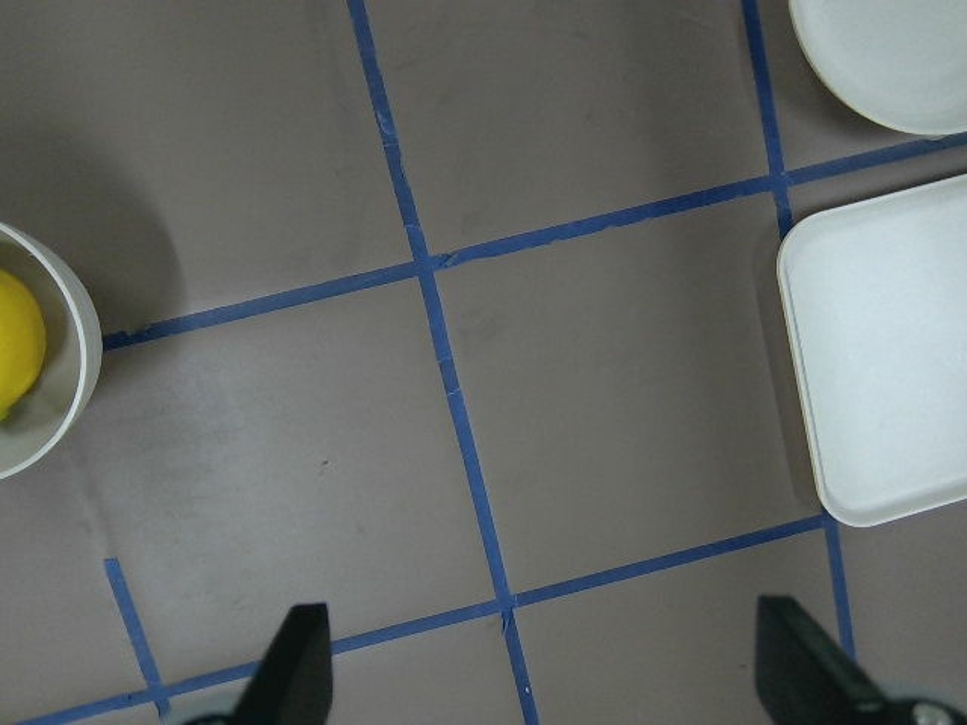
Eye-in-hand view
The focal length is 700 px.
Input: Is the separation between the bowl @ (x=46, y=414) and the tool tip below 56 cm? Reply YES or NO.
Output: YES
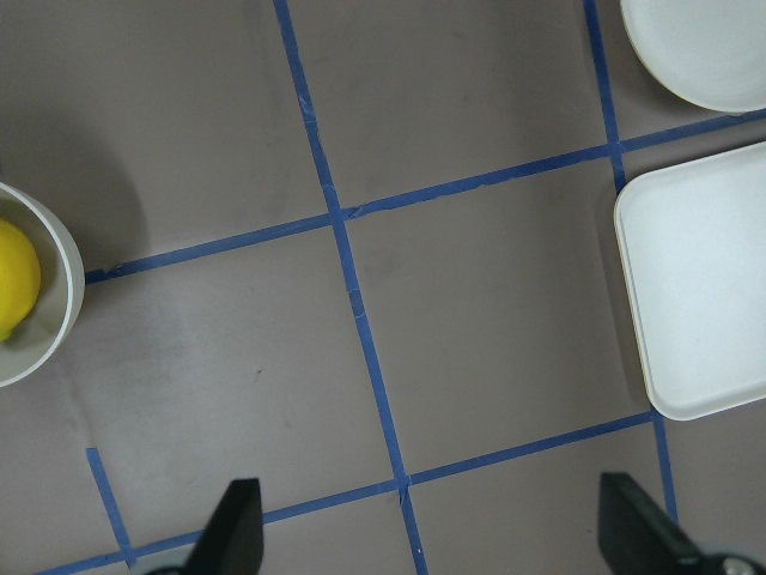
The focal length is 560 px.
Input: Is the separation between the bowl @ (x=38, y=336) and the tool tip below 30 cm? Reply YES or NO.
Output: NO
